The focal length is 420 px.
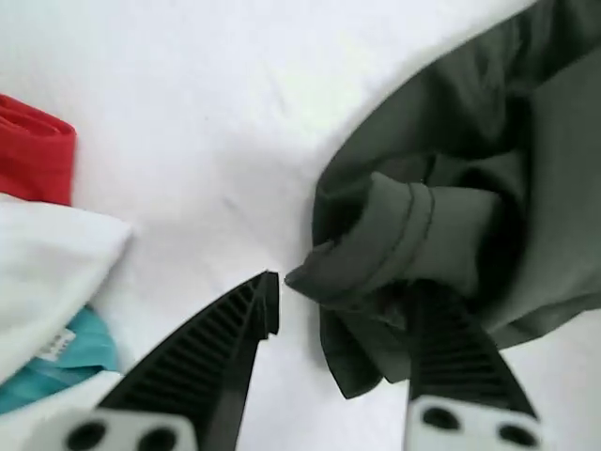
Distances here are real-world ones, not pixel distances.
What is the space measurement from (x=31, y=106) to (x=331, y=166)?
13.4cm

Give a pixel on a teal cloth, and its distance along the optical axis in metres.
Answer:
(56, 365), 0.177 metres

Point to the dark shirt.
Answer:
(488,188)

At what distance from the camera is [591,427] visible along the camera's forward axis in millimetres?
185

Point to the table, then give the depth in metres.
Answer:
(236, 104), 0.181 metres

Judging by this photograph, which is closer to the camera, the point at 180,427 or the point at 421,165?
the point at 180,427

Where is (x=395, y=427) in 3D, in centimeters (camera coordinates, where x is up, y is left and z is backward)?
(-9.3, -4.4, -19.5)

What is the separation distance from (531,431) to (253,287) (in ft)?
0.249

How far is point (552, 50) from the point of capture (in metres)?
0.153

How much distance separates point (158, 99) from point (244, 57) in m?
0.041

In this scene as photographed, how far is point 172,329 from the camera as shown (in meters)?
0.199

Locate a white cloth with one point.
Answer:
[47, 272]

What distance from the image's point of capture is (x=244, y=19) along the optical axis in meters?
0.175

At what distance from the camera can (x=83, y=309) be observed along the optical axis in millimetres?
190

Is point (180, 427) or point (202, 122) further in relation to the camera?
point (202, 122)

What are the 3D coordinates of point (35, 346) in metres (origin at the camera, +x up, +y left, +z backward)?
(-0.046, 0.100, -0.161)

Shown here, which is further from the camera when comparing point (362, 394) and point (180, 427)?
point (362, 394)

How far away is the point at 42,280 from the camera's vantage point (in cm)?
16.4

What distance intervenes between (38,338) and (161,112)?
0.336 ft

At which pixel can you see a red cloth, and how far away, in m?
(33, 155), 0.173 m

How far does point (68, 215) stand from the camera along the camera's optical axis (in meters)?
0.171

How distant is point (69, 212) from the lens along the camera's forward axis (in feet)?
0.562
